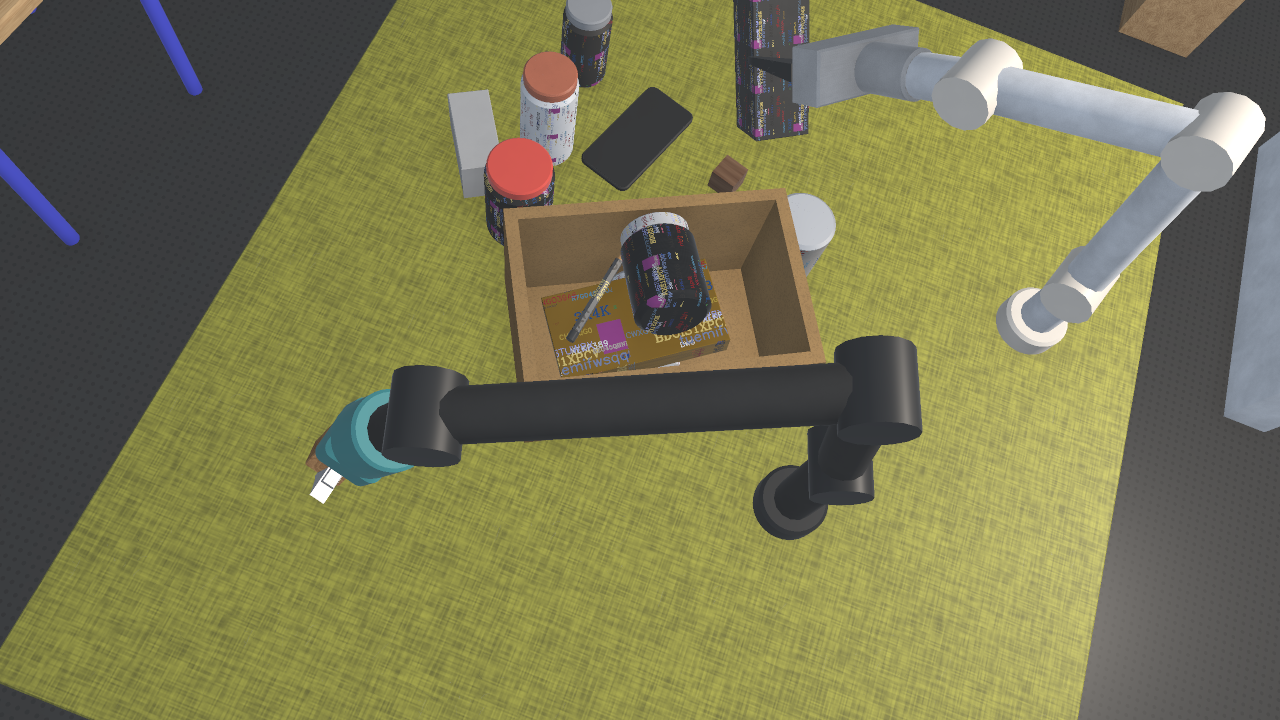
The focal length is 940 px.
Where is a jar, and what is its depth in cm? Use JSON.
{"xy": [587, 38], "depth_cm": 112.5}
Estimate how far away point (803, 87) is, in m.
1.00
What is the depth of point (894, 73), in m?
0.96
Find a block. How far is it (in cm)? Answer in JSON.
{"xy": [727, 176], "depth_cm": 116.2}
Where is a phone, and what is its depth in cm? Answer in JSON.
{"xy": [636, 138], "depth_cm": 119.3}
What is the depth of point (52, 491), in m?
1.57
